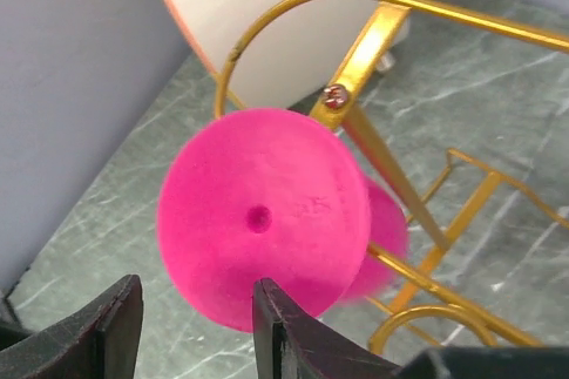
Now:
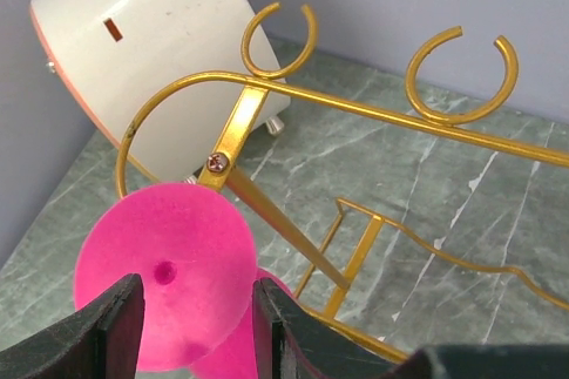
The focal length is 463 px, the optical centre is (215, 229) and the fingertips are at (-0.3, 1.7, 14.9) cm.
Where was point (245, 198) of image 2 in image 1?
[357, 139]
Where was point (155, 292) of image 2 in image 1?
[247, 240]
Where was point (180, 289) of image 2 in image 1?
[273, 238]
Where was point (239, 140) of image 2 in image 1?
[365, 70]
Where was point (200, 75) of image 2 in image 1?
out of view
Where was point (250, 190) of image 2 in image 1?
[364, 130]
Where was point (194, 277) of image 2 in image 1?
[291, 226]
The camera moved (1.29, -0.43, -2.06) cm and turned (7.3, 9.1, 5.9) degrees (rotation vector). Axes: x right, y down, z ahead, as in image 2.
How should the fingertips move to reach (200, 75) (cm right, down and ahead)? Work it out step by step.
Match in image 1: out of view, so can't triangulate
Estimated depth ≈ 20.9 cm
Right of the camera = (x - centre x) × depth / focal length = (200 - 215) × 20.9 / 463 = -0.7 cm
Down from the camera = (y - centre y) × depth / focal length = (75 - 229) × 20.9 / 463 = -7.0 cm
From the fingertips = (right, down, depth) - fingertips = (-0.7, -7.0, 20.9) - (-0.3, 1.7, 14.9) = (-0.4, -8.7, 6.0) cm
Would closing now pinch that exact spot? no
